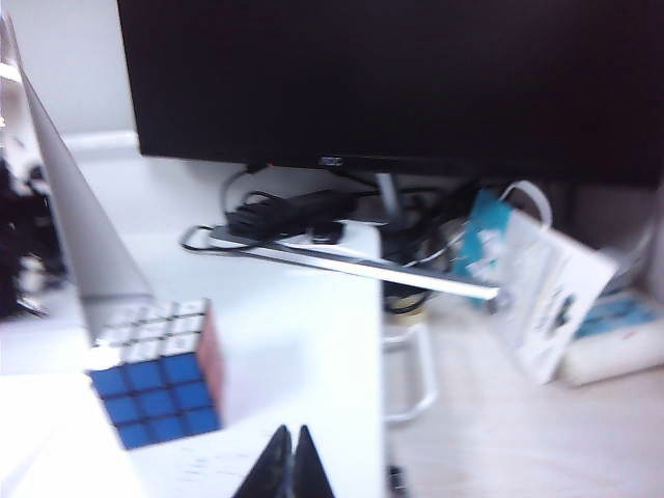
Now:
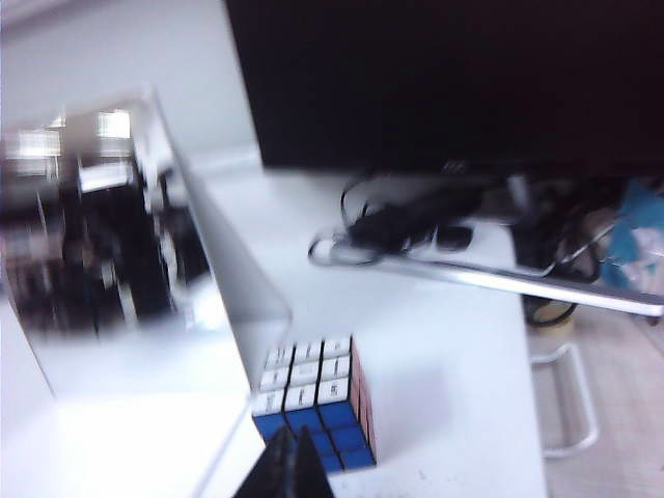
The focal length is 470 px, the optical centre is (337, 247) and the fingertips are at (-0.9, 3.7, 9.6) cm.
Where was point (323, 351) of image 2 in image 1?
[175, 311]
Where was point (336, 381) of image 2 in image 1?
[183, 335]
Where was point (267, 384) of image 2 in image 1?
[108, 341]
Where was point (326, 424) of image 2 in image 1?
[167, 380]
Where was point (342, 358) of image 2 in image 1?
[195, 317]
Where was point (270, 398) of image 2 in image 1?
[109, 354]
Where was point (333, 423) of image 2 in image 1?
[175, 379]
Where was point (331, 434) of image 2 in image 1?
[172, 391]
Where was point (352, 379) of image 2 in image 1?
[202, 336]
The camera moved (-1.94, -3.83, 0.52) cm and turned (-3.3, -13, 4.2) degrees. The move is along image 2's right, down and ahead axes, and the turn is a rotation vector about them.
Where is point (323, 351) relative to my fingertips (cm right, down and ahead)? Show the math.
In image 1: (175, 311)
Lens distortion: small
Without the rotation = (175, 311) rotated by (3.3, 13, -4.2) degrees = (292, 288)
Disparity in y = 288 - 351 = -63 px
Pixels from centre = 288 - 247 = 41 px
Depth = (focal length * move down - pixels from centre * move ahead) / disparity = (470 * (-3.83) - 41 * 0.52) / (-63) = (-1800.1 - 21.32) / (-63) = -1821.42 / (-63) = 28.9 cm
Right of the camera = (x - centre x) * depth / focal length = (323 - 337) * 28.9 / 470 = -0.9 cm
Down from the camera = (y - centre y) * depth / focal length = (351 - 247) * 28.9 / 470 = 6.4 cm
Offset = (right, down, depth) - fingertips = (-0.9, 6.4, 28.9) - (-0.9, 3.7, 9.6) = (0.0, 2.7, 19.3) cm
Between the fingers? no
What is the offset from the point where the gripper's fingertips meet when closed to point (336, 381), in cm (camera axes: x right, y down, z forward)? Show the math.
In image 1: (183, 335)
Lens distortion: small
Without the rotation = (183, 335) rotated by (3.3, 13, -4.2) degrees = (301, 311)
Disparity in y = 311 - 381 = -70 px
Pixels from centre = 311 - 247 = 64 px
Depth = (focal length * move down - pixels from centre * move ahead) / disparity = (470 * (-3.83) - 64 * 0.52) / (-70) = (-1800.1 - 33.28) / (-70) = -1833.38 / (-70) = 26.2 cm
Right of the camera = (x - centre x) * depth / focal length = (336 - 337) * 26.2 / 470 = -0.1 cm
Down from the camera = (y - centre y) * depth / focal length = (381 - 247) * 26.2 / 470 = 7.5 cm
Offset = (right, down, depth) - fingertips = (-0.1, 7.5, 26.2) - (-0.9, 3.7, 9.6) = (0.8, 3.8, 16.6) cm
Between the fingers? no
